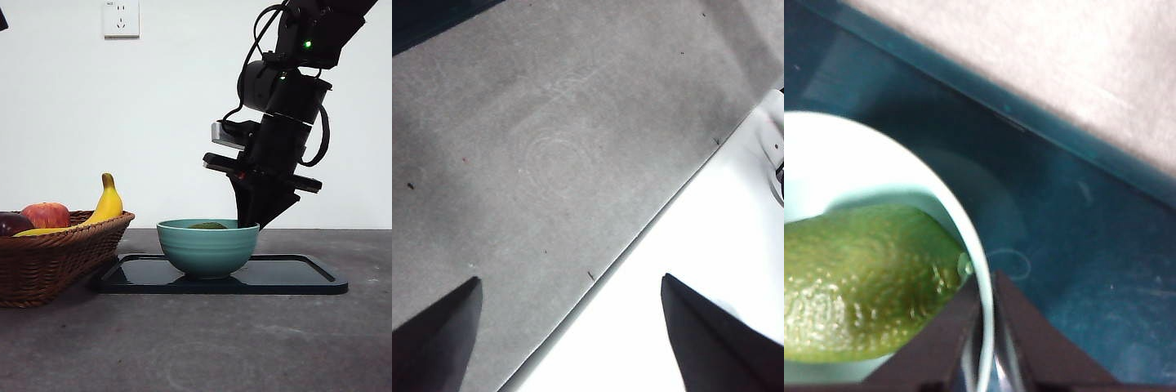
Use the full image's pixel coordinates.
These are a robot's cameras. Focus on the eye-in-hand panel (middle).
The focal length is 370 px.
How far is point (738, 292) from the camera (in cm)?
38.9
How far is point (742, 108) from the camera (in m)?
0.45
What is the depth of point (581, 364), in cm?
29.7
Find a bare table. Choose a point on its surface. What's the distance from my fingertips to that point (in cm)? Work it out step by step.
Where the fingertips would meet: at (576, 285), depth ≈ 12.3 cm
Bare table: at (550, 147), depth ≈ 32.3 cm
Forward = object depth − fingertip depth = 32.3 − 12.3 = 20.0 cm
Right of the fingertips ≈ -2.0 cm
Down from the fingertips ≈ -7.3 cm
Straight-line distance = √(forward² + right² + down²) = √(20.0² + (-2.0)² + (-7.3)²) = 21.4 cm
